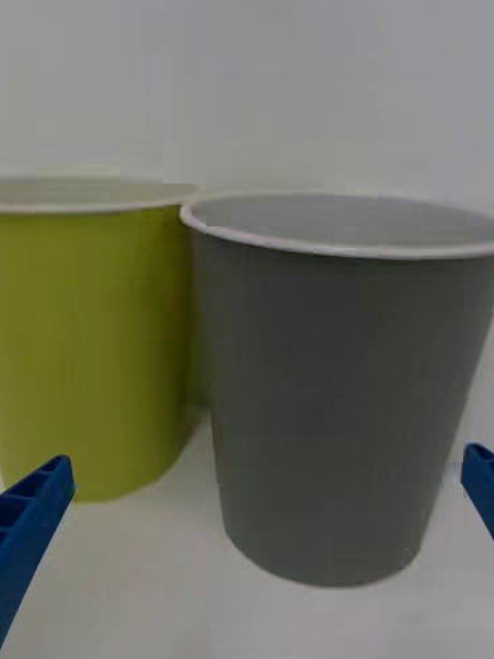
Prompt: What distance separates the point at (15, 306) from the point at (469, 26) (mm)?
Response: 345 millimeters

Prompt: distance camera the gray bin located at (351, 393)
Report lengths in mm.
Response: 272 millimeters

